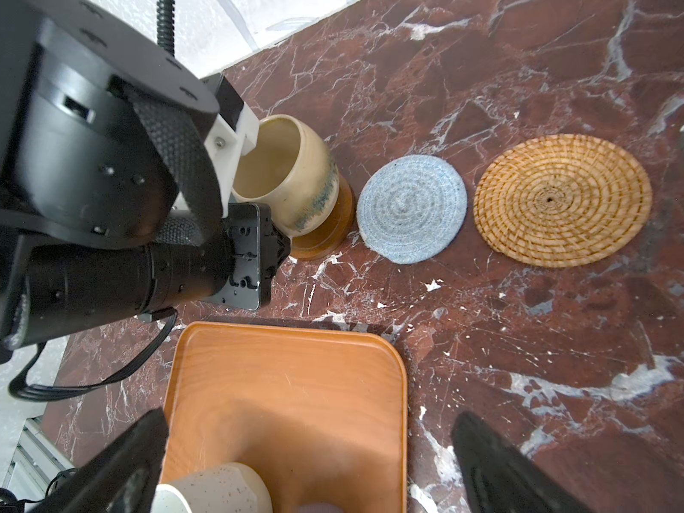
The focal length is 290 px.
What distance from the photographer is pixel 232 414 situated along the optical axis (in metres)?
0.315

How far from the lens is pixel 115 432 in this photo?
394mm

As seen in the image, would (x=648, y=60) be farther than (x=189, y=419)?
No

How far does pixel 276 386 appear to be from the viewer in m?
0.303

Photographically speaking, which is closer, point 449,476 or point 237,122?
point 237,122

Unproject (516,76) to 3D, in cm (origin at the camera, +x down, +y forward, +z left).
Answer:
(-16.0, 30.0, -16.2)

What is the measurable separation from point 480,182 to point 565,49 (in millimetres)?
134

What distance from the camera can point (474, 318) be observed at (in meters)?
0.253

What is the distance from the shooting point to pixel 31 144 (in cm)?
7.3

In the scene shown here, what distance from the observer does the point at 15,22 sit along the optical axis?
0.059 meters

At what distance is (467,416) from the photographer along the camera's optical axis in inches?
3.65

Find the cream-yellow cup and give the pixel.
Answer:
(295, 187)

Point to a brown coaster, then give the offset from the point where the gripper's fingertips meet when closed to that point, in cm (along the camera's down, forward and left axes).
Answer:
(331,236), offset (-7.2, 22.5, 0.0)

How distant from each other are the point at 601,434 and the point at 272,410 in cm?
25.9

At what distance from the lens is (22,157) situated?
7.4 cm

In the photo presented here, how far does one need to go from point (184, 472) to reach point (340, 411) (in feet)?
0.719

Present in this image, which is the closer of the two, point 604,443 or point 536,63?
point 604,443

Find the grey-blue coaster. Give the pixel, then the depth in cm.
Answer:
(411,208), 29.6 cm

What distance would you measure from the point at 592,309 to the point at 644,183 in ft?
0.297

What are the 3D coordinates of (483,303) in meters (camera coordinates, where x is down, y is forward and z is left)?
(0.036, 0.253, -0.113)
